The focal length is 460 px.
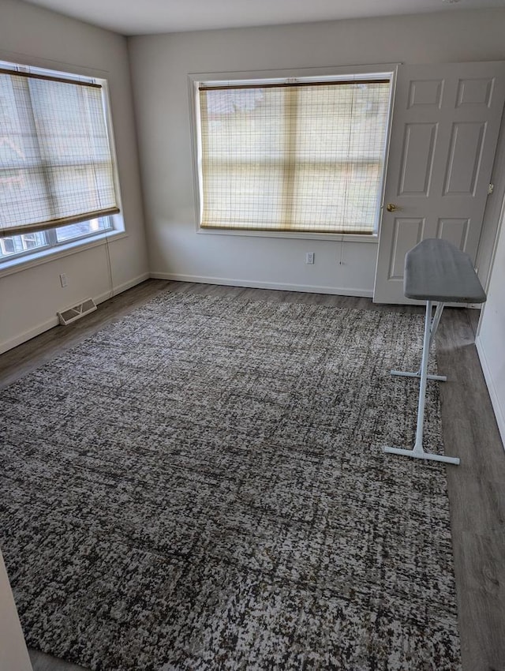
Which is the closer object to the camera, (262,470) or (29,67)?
(262,470)

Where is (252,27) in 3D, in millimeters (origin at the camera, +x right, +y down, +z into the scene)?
(-4, -2748, 4070)

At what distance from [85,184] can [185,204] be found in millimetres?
1099

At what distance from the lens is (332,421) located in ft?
8.55

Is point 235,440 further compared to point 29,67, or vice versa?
point 29,67

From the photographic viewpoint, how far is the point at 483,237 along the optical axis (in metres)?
4.01

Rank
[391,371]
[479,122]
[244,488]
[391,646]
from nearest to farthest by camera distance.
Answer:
[391,646] → [244,488] → [391,371] → [479,122]

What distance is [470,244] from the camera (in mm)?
4008

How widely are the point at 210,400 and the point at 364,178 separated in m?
2.71

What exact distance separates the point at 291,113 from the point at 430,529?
3.75 metres

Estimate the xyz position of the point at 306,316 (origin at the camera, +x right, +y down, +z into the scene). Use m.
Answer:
(0.49, -0.17, 4.16)

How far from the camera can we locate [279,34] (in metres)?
4.04

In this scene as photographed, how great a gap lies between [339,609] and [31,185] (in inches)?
139

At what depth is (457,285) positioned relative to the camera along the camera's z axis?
2.04 meters

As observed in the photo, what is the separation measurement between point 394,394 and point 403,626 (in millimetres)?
1555

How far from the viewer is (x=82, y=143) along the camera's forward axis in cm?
404

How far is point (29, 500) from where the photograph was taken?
6.66 feet

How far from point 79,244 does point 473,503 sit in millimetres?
3684

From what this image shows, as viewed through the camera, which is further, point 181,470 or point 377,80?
point 377,80

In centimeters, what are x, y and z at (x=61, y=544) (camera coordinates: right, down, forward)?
(-76, 83, 181)

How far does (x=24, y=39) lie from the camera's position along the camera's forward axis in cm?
333

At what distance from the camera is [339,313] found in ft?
13.9

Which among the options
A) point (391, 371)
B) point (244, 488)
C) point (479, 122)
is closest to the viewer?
point (244, 488)
